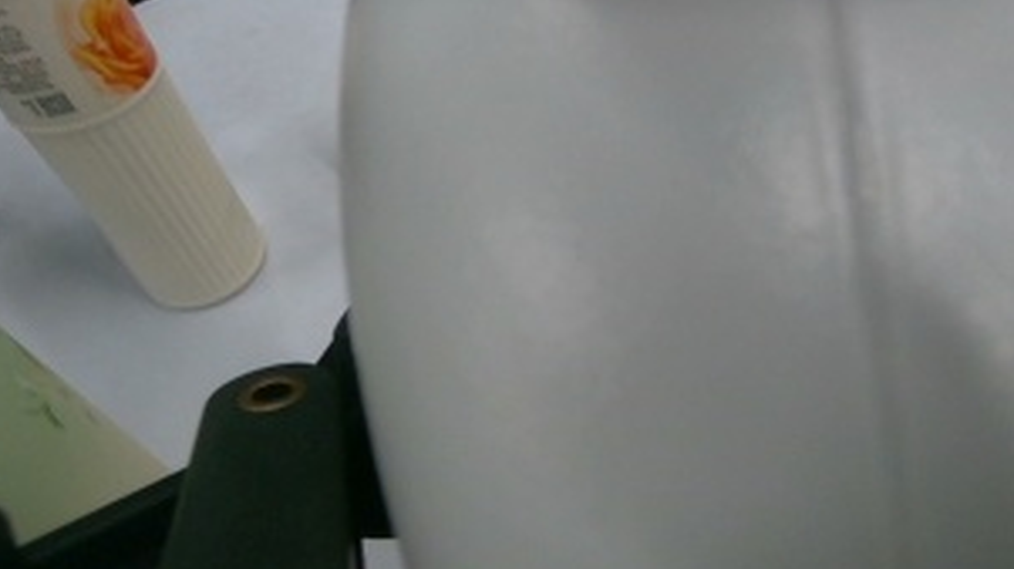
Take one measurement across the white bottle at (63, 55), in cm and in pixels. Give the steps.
True size ≈ 5.2 cm
Endpoints: (1, 107), (125, 4)
Size in pixels = √((125 - 1)² + (107 - 4)²) = 161 px
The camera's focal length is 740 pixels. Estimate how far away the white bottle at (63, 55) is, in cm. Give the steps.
Depth = focal length × true size / size in pixels = 740 × 5.2 / 161 = 23.9 cm
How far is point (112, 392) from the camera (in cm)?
30.9
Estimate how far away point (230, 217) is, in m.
0.327
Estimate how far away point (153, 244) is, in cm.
30.4
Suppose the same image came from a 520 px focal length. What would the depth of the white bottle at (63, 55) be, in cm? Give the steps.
Depth = focal length × true size / size in pixels = 520 × 5.2 / 161 = 16.8 cm
